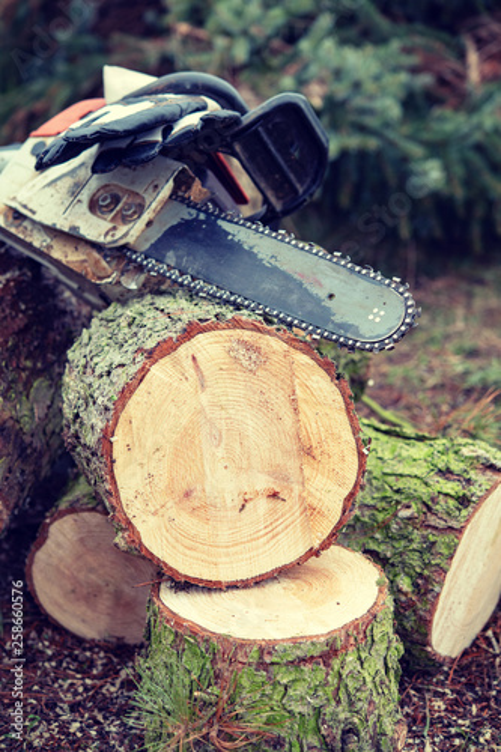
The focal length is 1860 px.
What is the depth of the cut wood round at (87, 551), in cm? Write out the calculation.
Endpoints: (44, 519), (142, 641)
Real size ≈ 17.2 cm
Apparent size = √((142 − 44)² + (641 − 519)²) = 156 px
Distance = focal length × real size ÷ apparent size = 1860 × 17.2 ÷ 156 = 205.1 cm
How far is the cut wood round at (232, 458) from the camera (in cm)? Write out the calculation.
Endpoints: (64, 436), (361, 437)
Real size ≈ 30.2 cm
Apparent size = √((361 − 64)² + (437 − 436)²) = 297 px
Distance = focal length × real size ÷ apparent size = 1860 × 30.2 ÷ 297 = 189.1 cm
